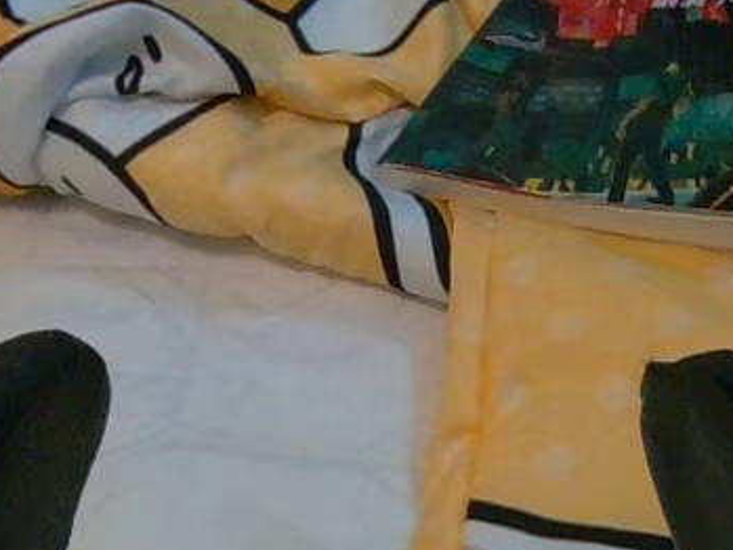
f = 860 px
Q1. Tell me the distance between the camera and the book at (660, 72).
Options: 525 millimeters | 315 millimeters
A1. 315 millimeters

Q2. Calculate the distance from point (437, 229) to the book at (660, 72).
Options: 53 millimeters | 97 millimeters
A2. 97 millimeters

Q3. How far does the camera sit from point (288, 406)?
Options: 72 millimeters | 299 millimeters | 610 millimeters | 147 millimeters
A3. 299 millimeters

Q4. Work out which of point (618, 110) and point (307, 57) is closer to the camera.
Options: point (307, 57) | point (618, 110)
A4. point (618, 110)

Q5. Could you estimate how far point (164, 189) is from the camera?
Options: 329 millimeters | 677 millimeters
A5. 329 millimeters

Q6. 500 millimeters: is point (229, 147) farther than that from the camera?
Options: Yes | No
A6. No

